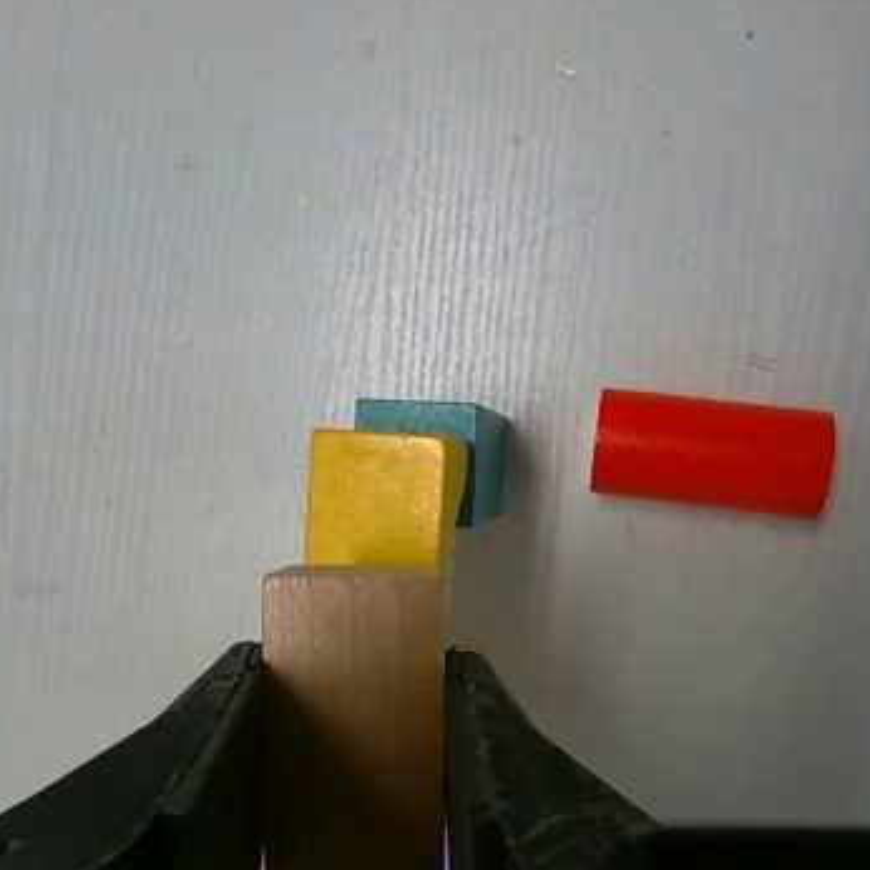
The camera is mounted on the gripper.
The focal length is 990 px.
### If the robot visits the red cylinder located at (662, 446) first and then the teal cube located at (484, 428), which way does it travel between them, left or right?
Left.

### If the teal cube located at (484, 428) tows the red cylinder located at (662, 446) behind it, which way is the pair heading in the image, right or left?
Left.

